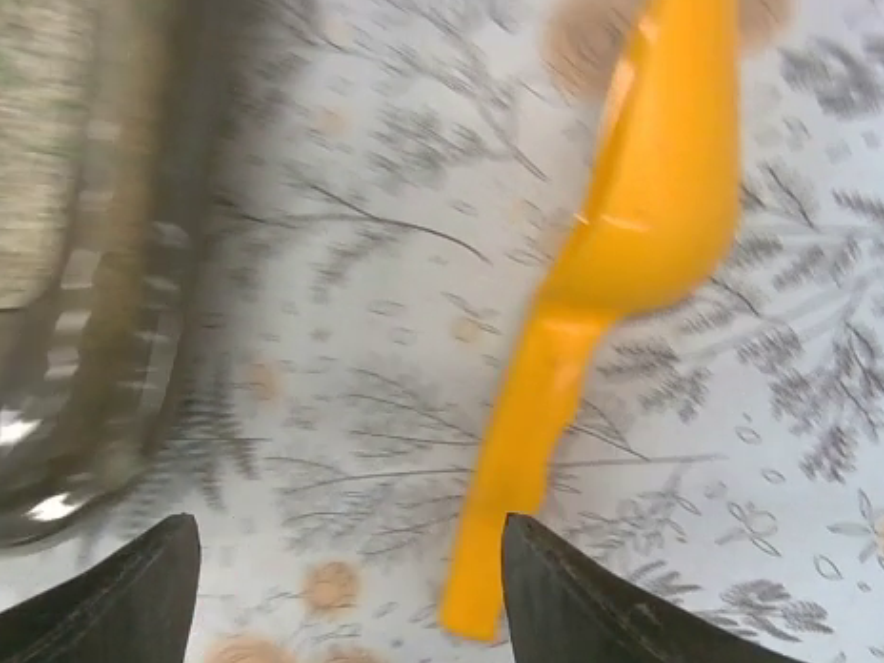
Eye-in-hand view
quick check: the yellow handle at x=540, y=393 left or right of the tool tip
Pretty sure it's right.
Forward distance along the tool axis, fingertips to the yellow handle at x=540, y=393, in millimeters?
72 mm forward.
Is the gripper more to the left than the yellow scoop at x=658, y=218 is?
yes
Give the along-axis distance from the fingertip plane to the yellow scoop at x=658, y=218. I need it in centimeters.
That'd be 8.4 cm.
